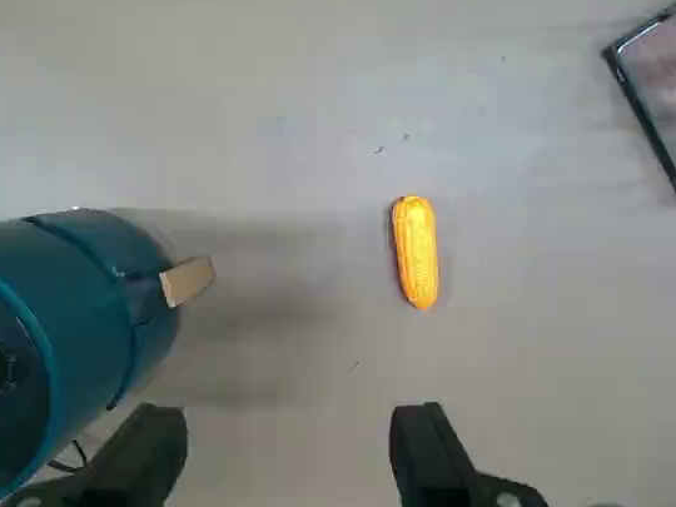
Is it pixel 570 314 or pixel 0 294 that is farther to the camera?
pixel 570 314

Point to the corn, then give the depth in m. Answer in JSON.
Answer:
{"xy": [416, 253], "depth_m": 0.555}

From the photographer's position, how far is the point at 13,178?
56.9cm

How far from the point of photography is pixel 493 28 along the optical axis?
0.56 meters

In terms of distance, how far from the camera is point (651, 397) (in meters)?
0.62

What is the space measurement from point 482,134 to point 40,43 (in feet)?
1.72

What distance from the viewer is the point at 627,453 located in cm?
63.4

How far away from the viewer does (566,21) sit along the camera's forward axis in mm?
557

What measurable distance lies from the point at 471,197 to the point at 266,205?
0.804 ft

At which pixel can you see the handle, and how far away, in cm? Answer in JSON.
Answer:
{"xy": [185, 279], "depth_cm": 50.9}

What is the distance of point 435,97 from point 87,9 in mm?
412

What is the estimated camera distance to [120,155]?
56.8cm

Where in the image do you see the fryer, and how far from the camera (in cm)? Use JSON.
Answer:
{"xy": [23, 346], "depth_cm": 33.5}

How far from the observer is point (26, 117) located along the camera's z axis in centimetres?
55.9

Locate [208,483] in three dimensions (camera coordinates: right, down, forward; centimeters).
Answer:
(-17.3, 30.7, 63.0)

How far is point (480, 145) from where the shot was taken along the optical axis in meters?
0.57

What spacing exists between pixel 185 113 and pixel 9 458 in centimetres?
39.0

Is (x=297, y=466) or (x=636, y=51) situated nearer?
(x=636, y=51)

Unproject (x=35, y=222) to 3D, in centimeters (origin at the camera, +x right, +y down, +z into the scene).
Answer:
(-29.2, -3.0, 45.4)

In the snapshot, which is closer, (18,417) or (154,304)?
(18,417)
